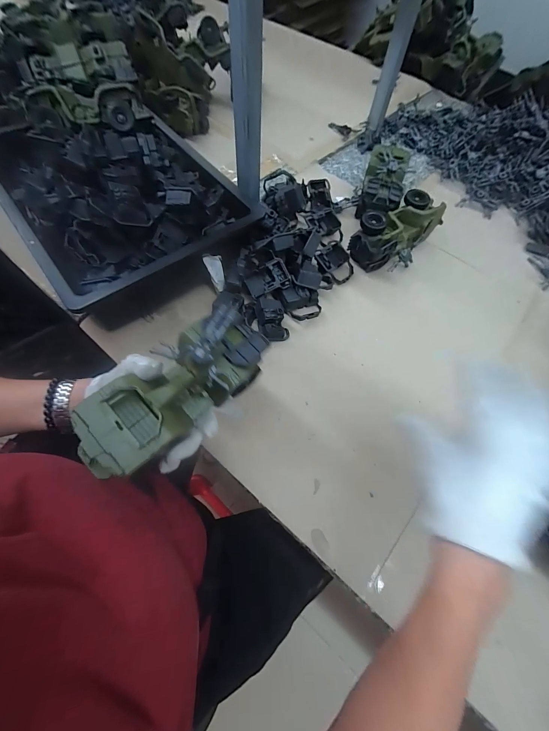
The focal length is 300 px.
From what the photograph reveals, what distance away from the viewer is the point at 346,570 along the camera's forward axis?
1.101 ft

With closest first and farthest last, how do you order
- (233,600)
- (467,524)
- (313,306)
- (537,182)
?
1. (467,524)
2. (233,600)
3. (313,306)
4. (537,182)

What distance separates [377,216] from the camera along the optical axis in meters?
0.51

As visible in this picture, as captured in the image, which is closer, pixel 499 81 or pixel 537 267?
pixel 537 267

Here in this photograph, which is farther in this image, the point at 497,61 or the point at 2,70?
the point at 497,61

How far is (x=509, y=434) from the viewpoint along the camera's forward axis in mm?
216

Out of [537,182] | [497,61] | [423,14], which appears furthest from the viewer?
[497,61]

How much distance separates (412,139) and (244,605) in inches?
40.33

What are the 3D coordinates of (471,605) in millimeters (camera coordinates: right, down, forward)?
(135, 165, 203)

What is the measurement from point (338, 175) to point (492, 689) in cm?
87.0

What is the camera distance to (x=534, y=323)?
50.8 centimetres

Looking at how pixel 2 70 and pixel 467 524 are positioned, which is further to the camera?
pixel 2 70

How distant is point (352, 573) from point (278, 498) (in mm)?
115

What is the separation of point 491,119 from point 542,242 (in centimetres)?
32.7

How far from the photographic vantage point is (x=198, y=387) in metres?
0.30

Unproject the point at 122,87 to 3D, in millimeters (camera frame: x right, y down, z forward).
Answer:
(-249, -455, 483)

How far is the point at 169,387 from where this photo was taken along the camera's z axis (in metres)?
0.28

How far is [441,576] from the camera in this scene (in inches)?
8.43

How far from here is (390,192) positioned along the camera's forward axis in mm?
556

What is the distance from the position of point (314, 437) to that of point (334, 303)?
0.24m

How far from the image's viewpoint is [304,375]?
453mm

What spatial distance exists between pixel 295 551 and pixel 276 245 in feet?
1.54

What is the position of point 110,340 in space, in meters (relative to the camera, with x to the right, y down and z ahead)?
(-0.273, -0.042, 0.489)
